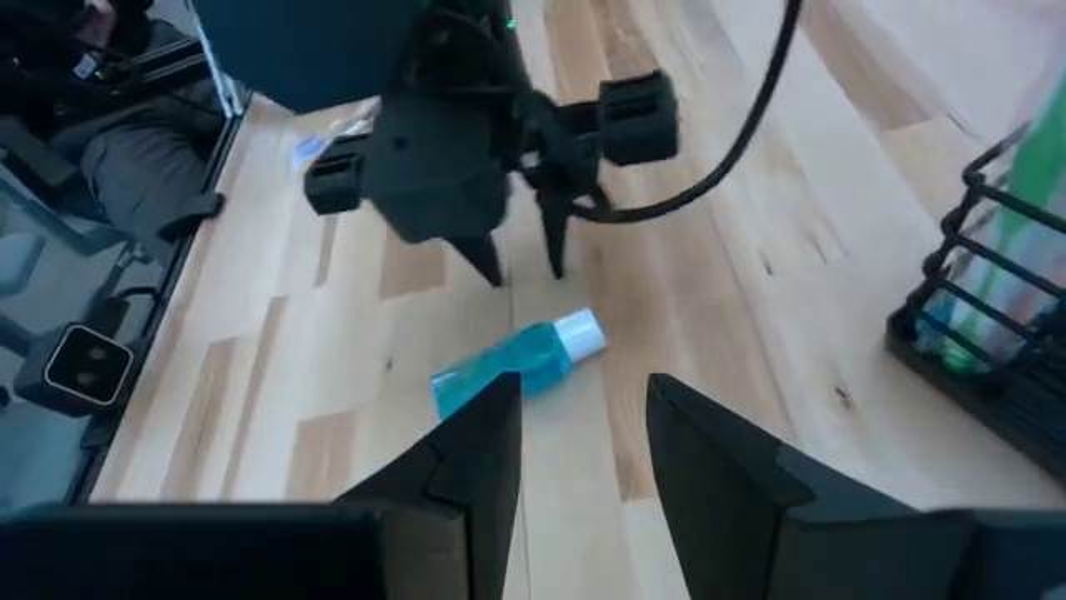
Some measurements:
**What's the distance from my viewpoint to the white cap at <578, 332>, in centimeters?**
27.1 centimeters.

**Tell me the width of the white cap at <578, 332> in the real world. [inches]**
0.8 inches.

